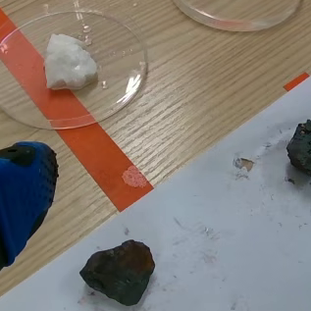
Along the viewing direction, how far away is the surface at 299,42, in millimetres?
234 millimetres
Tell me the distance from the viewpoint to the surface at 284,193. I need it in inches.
7.2 inches
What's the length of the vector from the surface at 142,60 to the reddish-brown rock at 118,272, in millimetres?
128 millimetres
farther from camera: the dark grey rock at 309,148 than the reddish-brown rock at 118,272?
yes
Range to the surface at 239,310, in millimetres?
156 millimetres
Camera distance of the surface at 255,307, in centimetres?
15.6 centimetres
